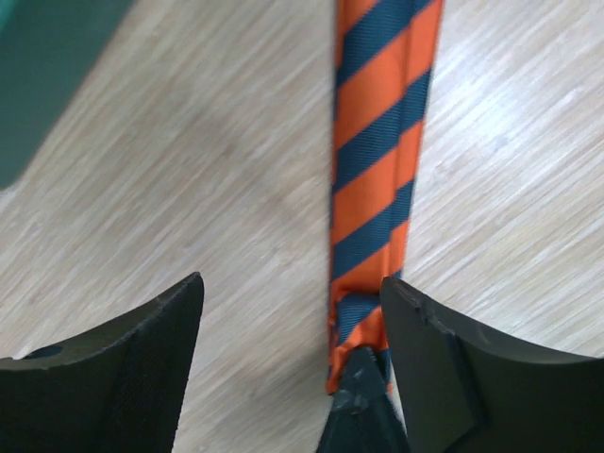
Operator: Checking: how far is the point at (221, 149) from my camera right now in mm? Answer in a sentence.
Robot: Its depth is about 208 millimeters.
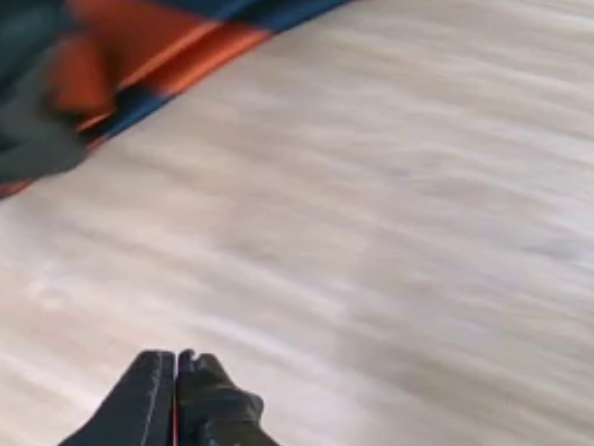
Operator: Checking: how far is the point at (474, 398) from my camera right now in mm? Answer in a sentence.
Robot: Its depth is about 212 millimeters.
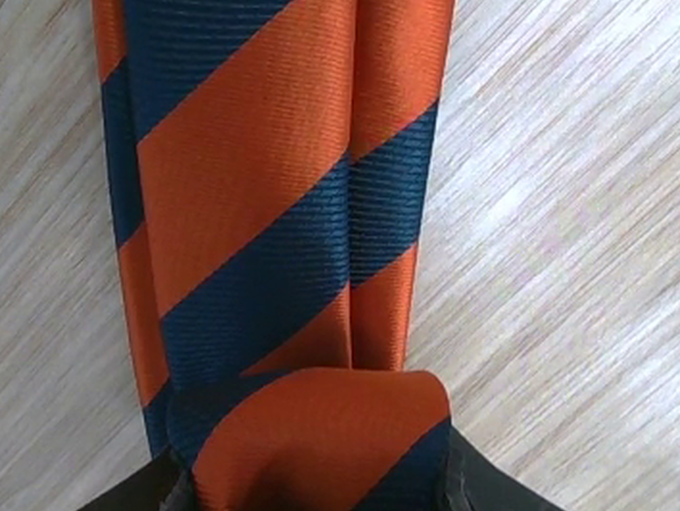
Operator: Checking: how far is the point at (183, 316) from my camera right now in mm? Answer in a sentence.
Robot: Its depth is about 128 millimeters.
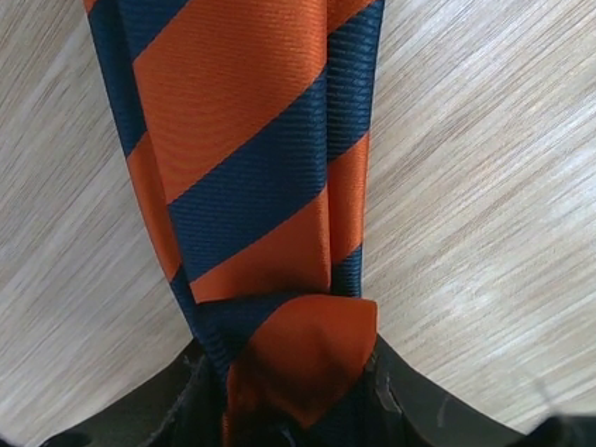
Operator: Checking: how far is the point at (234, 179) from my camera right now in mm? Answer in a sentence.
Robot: Its depth is about 108 millimeters.
